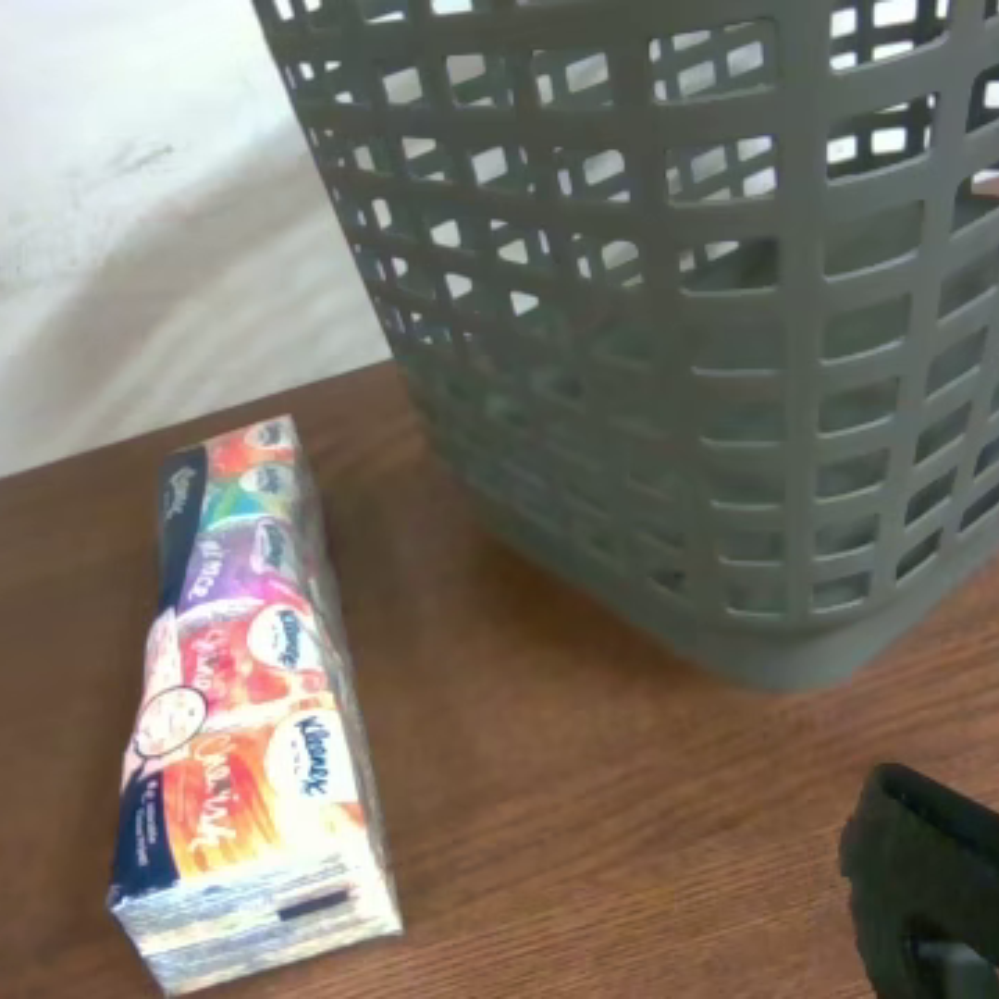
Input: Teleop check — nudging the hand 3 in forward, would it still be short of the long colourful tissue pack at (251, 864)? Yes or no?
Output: yes
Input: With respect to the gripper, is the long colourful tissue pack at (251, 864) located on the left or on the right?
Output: left
